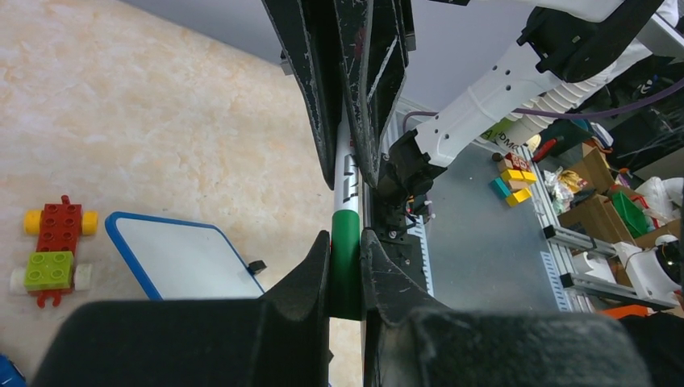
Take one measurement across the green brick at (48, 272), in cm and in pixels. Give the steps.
Physical size ≈ 3.4 cm
Edge pixels: (48, 252), (48, 289)
Size in pixels = 289 - 252 = 37 px
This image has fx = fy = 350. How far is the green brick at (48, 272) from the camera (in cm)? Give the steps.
Distance from the camera = focal length * physical size / size in pixels = 350 * 3.4 / 37 = 32.2 cm
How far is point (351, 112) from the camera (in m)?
0.148
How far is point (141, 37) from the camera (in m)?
0.582
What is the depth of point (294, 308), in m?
0.074
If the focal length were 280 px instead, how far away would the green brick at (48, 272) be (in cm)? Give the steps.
Distance from the camera = focal length * physical size / size in pixels = 280 * 3.4 / 37 = 25.7 cm
